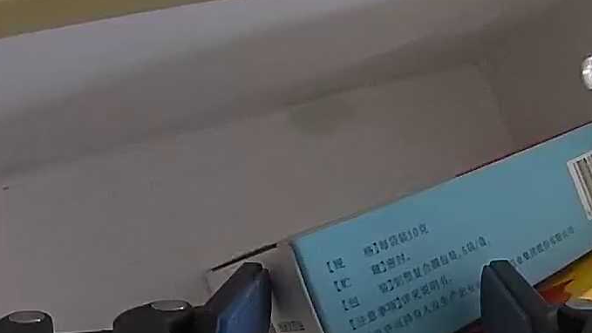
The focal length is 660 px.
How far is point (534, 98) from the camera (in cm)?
27.8
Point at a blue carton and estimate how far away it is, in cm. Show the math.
Position in the image: (459, 246)
Opposite edges: (419, 192), (469, 323)
Size in the image = sqrt((469 - 419)**2 + (323 - 192)**2) = 140 px
Physical size ~ 3.3 cm
Depth = focal length * physical size / size in the image = 660 * 3.3 / 140 = 15.6 cm
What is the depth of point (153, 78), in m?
0.162
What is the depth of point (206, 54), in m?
0.161
